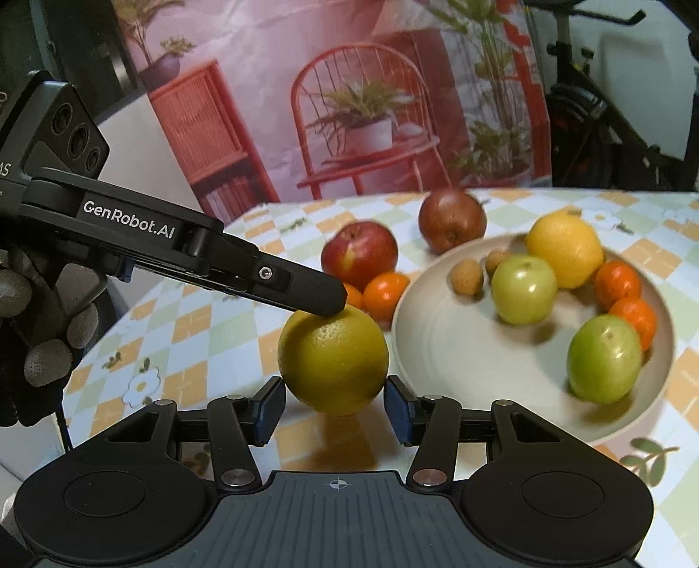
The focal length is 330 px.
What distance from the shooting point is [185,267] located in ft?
0.301

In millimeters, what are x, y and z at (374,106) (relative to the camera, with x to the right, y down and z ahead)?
(110, -556, 787)

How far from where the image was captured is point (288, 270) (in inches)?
5.03

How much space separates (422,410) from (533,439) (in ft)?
0.123

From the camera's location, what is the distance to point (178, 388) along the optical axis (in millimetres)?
275

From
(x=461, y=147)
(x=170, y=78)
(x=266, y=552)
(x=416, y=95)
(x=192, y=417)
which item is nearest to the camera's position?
(x=266, y=552)

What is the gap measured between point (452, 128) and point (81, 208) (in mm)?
1041

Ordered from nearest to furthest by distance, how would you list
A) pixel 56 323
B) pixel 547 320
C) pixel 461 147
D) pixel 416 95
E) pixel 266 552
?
1. pixel 266 552
2. pixel 56 323
3. pixel 547 320
4. pixel 416 95
5. pixel 461 147

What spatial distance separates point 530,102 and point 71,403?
1432 mm

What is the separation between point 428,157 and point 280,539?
40.60 inches

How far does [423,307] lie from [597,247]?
141 millimetres

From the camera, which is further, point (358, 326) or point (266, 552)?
point (358, 326)

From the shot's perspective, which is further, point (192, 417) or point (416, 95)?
point (416, 95)

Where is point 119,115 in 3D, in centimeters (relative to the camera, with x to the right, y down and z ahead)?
(-78.3, -69.1, 84.0)

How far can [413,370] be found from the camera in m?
0.186

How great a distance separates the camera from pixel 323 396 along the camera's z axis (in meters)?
0.132

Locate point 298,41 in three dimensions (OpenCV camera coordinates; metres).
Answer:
(-0.097, -0.694, 0.644)

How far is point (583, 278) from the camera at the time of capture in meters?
0.178

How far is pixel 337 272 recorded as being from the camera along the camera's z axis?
10.49 inches

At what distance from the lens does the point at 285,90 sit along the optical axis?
0.717 meters

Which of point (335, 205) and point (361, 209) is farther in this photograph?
point (335, 205)

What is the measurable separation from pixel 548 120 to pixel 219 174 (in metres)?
1.154

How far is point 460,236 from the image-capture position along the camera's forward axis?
0.268m
